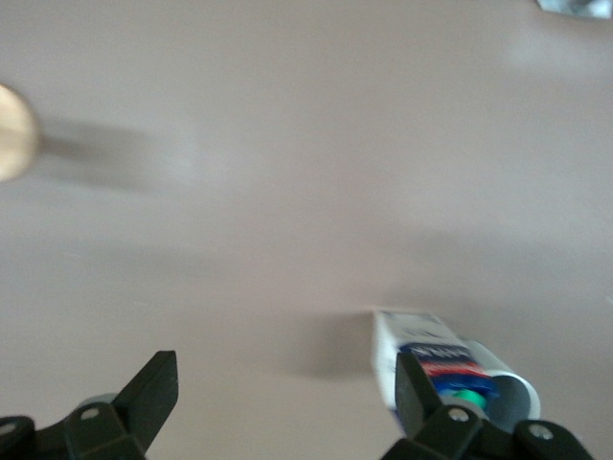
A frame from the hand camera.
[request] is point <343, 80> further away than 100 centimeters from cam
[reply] No
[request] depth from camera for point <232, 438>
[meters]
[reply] 0.500 meters
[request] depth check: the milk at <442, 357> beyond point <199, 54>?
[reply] No
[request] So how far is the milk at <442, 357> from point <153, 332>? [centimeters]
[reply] 35.9 centimeters
